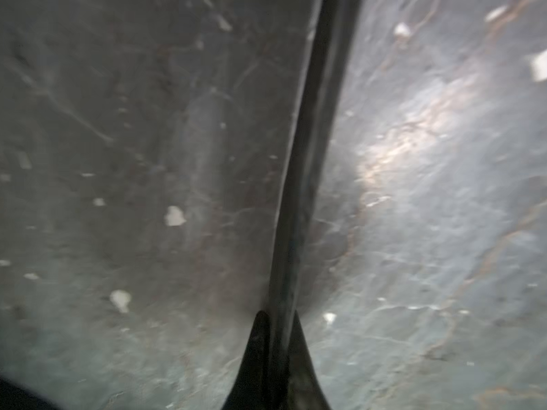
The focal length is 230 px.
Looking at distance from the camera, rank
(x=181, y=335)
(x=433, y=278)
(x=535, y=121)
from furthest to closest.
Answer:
(x=181, y=335) > (x=433, y=278) > (x=535, y=121)

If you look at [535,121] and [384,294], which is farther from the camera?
[384,294]

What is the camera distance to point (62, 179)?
7.9 centimetres

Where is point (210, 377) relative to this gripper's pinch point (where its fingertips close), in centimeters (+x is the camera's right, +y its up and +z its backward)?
(-3.4, -3.4, -2.3)

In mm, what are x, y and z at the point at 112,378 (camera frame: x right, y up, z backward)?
(-87, -88, -128)

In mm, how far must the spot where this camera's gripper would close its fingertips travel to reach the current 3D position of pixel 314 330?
17

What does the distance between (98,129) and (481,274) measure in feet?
0.448

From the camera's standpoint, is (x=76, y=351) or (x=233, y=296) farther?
(x=76, y=351)

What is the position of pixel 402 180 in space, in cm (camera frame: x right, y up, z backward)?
(4.0, 0.7, -7.0)

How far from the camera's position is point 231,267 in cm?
8.9

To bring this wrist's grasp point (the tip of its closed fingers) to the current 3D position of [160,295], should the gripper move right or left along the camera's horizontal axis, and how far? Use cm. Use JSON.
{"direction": "left", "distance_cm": 4.9}

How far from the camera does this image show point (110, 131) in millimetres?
71

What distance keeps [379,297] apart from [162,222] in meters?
0.086

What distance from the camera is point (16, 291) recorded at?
105mm

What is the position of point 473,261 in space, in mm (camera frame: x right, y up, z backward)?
(70, -18, -80)

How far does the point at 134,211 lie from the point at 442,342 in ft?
0.435

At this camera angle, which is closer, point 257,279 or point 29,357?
point 257,279

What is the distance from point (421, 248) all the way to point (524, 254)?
3.4 cm

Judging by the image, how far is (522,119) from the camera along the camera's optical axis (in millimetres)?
60

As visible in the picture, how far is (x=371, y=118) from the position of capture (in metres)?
0.063

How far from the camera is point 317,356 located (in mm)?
107

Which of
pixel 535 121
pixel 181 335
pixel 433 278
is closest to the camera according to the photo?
pixel 535 121

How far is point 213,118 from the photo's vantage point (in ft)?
0.219

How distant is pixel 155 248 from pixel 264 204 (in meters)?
0.046

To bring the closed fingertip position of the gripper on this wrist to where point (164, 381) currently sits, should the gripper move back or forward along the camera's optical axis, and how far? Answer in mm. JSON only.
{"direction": "forward", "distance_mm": 28}

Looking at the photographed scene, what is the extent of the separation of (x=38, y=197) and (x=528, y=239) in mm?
169

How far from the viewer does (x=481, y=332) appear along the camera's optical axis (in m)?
0.094
